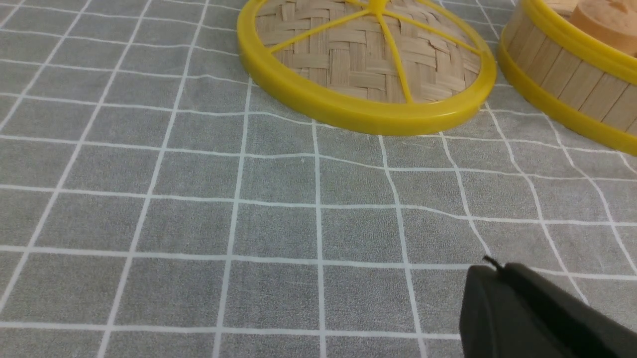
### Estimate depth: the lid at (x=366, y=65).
0.334 m

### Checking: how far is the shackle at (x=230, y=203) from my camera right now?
No shackle in view, so I can't say.

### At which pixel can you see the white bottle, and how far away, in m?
This image doesn't seem to have a white bottle in it.

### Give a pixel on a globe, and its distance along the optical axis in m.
I don't see any globe in this image.

